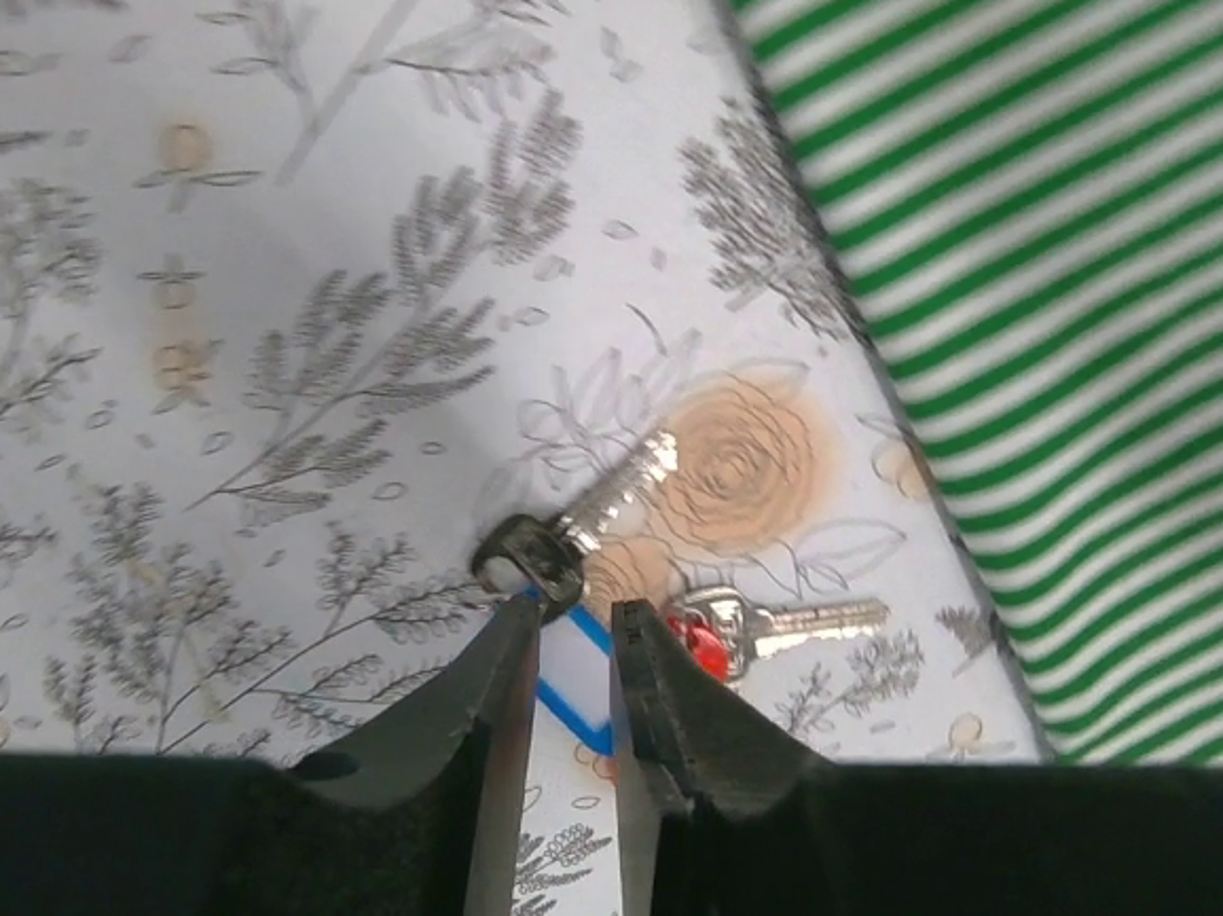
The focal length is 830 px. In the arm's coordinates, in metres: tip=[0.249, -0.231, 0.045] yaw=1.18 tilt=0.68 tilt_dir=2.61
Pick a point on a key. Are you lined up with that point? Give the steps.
Key: pixel (525, 553)
Spot straight below the gripper: (555, 569)
Offset right in the image: about -0.006 m
Offset up in the image: about 0.004 m
Image right, in the arm's axes = (cos(yaw), sin(yaw)) = (cos(1.18), sin(1.18)) = (0.381, 0.925)
Image up, in the arm's axes = (-sin(yaw), cos(yaw)) = (-0.925, 0.381)
Move = offset right * image right + offset up * image up = -0.006 * (0.381, 0.925) + 0.004 * (-0.925, 0.381) = (-0.006, -0.004) m
New position = tip + move = (0.249, -0.231) + (-0.006, -0.004) = (0.243, -0.235) m
Length of the move = sqrt((-0.006)^2 + (-0.004)^2) = 0.007 m
Lined up (within 0.02 m)? 0.007 < 0.02, so yes
